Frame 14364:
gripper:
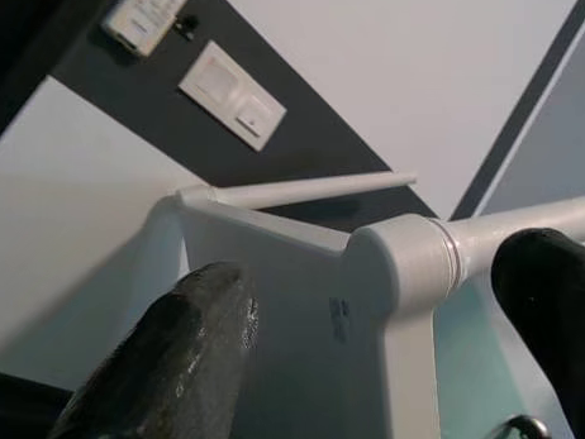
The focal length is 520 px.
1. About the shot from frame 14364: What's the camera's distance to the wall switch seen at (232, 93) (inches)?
Approximately 27.0 inches.
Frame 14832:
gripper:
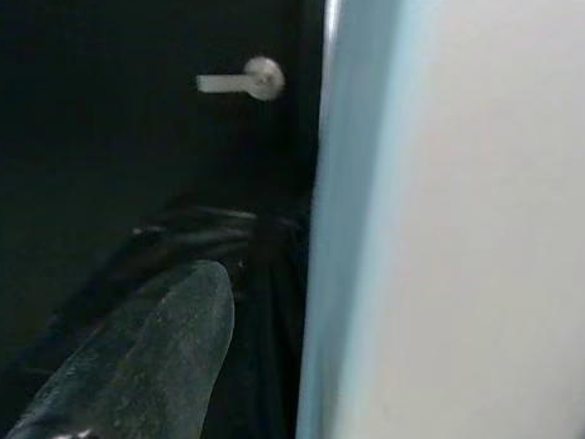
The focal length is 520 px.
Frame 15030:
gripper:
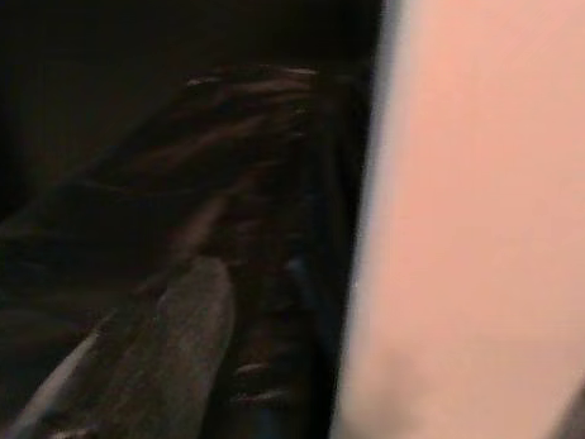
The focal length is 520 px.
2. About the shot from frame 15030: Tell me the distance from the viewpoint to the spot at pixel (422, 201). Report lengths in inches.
Approximately 2.7 inches.
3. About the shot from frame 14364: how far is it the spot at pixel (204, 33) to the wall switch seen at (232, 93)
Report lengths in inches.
Approximately 3.3 inches.
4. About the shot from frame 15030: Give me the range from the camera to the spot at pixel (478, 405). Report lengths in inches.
Approximately 3.3 inches.
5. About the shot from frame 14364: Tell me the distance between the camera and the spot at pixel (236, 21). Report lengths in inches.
Approximately 26.3 inches.
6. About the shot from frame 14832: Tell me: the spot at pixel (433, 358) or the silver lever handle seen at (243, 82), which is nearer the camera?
The spot at pixel (433, 358).
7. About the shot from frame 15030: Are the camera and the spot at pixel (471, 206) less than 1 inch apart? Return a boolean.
False
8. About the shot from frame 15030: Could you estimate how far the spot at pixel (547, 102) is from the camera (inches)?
Approximately 2.3 inches.
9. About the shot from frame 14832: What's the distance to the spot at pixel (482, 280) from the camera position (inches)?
Approximately 2.5 inches.
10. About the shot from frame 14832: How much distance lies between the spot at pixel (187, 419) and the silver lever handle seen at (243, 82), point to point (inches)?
Approximately 27.9 inches.
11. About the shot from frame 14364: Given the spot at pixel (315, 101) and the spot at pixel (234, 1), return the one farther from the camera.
The spot at pixel (315, 101).
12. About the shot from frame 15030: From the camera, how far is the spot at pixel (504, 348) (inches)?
Approximately 3.0 inches.
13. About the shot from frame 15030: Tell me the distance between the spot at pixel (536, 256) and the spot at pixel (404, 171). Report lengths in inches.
Approximately 0.8 inches.
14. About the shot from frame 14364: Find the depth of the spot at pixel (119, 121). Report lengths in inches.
Approximately 24.9 inches.
